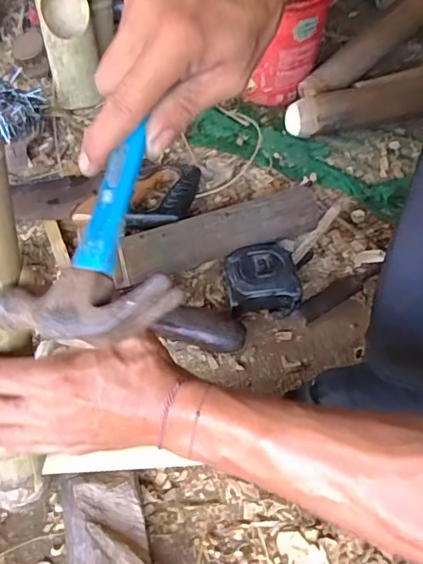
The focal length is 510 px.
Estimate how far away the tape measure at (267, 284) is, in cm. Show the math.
Endpoints: (223, 279), (299, 279)
True span ~ 9.1 cm
Apparent span = 299 - 223 = 76 px
Depth = focal length * true span / apparent span = 510 * 9.1 / 76 = 61.1 cm
